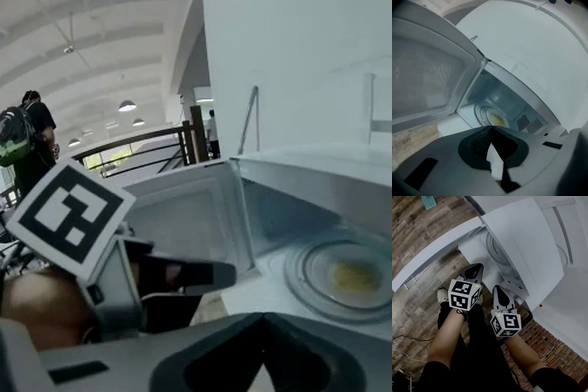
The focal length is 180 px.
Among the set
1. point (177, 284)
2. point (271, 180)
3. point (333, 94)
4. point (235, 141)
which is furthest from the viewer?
point (235, 141)

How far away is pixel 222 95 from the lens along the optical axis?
116.4 cm

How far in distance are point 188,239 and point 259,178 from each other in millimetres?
172

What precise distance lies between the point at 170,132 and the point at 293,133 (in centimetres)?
217.9

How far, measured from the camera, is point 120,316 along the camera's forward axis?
9.2 cm

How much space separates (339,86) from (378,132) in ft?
0.611

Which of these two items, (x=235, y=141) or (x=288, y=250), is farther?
(x=235, y=141)

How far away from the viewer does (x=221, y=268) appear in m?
0.148

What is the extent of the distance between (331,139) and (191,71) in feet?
12.274

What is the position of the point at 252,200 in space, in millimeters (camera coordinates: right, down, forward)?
(100, 7, 314)

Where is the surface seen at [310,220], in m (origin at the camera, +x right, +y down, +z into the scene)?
(0.255, 0.052, 0.340)

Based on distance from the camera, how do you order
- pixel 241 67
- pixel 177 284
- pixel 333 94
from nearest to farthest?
pixel 177 284 < pixel 333 94 < pixel 241 67

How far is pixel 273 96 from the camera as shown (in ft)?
2.106

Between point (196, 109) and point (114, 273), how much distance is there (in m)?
2.662

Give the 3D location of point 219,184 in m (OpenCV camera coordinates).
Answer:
(0.038, -0.020, 0.302)

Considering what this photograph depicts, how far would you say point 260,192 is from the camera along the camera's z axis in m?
0.313

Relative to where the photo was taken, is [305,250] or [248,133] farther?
[248,133]

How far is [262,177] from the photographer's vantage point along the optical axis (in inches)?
8.21

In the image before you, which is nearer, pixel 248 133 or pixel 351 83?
pixel 351 83

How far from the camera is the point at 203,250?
12.93 inches

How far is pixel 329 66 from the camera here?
1.158ft

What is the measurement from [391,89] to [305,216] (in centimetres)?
34.5

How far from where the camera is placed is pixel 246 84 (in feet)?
2.731
